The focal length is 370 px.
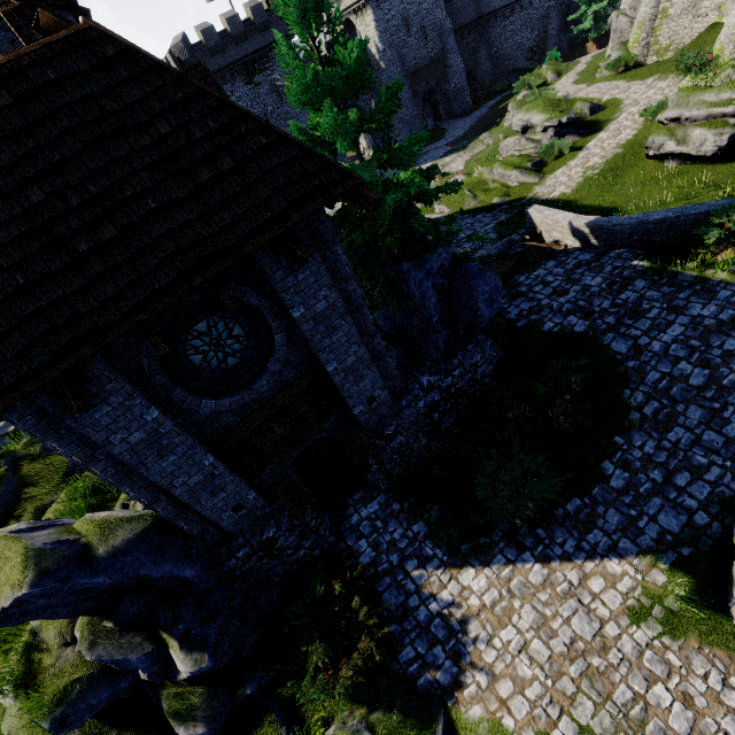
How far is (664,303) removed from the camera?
9523 mm

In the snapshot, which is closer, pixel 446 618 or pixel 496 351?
pixel 446 618

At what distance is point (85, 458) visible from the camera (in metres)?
6.14

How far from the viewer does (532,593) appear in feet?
25.9

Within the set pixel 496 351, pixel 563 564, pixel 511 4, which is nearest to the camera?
pixel 563 564

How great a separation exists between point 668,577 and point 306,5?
1397cm

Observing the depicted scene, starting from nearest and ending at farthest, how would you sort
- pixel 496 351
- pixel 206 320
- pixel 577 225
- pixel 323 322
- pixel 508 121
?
pixel 206 320, pixel 323 322, pixel 496 351, pixel 577 225, pixel 508 121

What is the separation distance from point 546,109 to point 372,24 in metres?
28.1

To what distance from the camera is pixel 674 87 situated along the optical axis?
69.5 ft

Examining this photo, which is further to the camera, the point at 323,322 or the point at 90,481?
the point at 90,481

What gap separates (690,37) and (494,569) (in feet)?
117

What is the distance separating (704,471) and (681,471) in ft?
1.23

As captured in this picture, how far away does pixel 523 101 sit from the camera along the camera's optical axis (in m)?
31.8

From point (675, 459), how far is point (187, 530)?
1065 cm

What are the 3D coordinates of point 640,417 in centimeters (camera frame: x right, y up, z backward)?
(638, -117, -860)

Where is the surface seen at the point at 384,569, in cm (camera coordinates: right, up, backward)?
(41, -491, -896)

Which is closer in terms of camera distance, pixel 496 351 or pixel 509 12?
pixel 496 351

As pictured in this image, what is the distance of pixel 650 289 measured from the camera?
9969mm

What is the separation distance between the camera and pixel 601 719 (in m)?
6.48

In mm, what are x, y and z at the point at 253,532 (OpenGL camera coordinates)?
(-2665, -3843, -8570)

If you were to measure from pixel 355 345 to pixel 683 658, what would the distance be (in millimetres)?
8554

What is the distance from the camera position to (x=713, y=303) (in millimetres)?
8977

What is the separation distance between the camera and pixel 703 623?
7031mm
